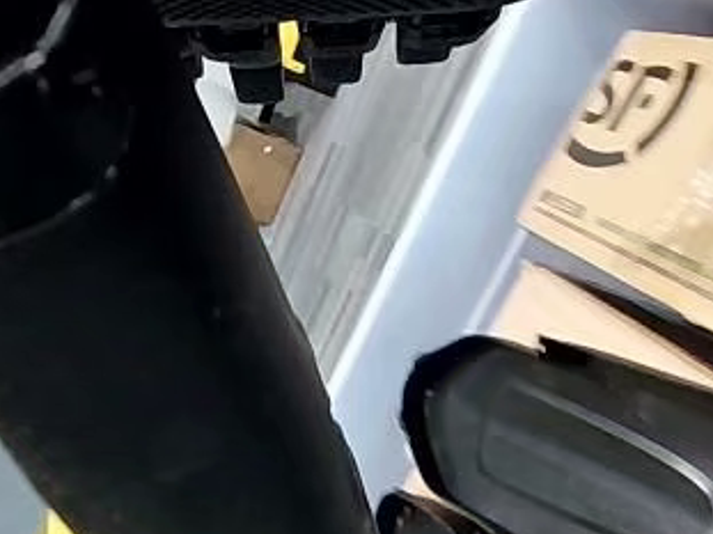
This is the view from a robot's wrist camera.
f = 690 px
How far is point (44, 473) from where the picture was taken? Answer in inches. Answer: 3
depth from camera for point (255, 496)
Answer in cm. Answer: 8
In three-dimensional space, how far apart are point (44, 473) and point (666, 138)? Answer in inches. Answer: 18
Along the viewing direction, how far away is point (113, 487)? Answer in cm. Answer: 7
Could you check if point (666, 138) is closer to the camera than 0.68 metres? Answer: yes
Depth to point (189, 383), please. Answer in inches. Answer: 3
